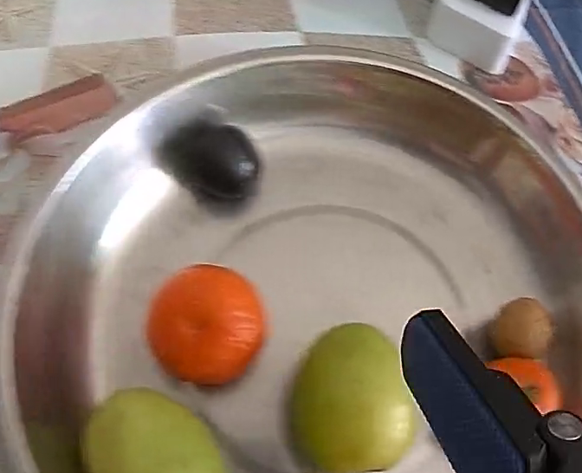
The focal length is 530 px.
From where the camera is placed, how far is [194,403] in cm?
18.1

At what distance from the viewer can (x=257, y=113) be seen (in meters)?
0.222

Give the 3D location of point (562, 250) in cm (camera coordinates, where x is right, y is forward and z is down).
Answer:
(11.6, 20.5, 0.9)

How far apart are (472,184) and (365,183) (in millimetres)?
49

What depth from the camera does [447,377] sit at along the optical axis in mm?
97

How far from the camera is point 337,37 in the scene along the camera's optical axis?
10.60 inches

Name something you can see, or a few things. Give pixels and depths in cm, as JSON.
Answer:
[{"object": "steel bowl", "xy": [423, 221], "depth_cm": 22.4}, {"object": "dark plum", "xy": [215, 161], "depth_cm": 20.5}, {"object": "small brown fruit", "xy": [522, 327], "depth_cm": 18.5}]

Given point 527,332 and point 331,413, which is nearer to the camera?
point 331,413

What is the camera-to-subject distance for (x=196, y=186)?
215 millimetres

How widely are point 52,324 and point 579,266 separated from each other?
20.5 cm

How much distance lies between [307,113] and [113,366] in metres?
0.131

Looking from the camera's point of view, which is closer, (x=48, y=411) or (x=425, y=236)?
(x=48, y=411)

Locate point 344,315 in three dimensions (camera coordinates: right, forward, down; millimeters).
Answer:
(21, 203, 31)

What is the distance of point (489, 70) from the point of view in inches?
10.77

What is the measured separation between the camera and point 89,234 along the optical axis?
189 mm

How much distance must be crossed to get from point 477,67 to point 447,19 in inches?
1.27

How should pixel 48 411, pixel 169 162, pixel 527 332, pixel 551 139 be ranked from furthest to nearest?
pixel 551 139 → pixel 169 162 → pixel 527 332 → pixel 48 411

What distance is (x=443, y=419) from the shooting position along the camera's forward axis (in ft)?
0.318
